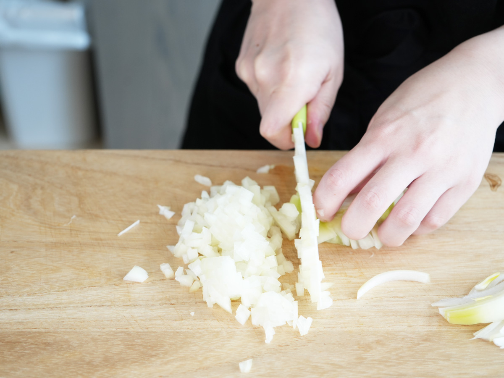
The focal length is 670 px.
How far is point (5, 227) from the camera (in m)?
0.569
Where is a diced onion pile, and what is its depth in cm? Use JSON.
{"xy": [239, 253], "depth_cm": 52.5}
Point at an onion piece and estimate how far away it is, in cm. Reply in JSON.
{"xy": [393, 277], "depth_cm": 52.7}
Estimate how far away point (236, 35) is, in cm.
76.6
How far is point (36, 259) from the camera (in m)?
0.540
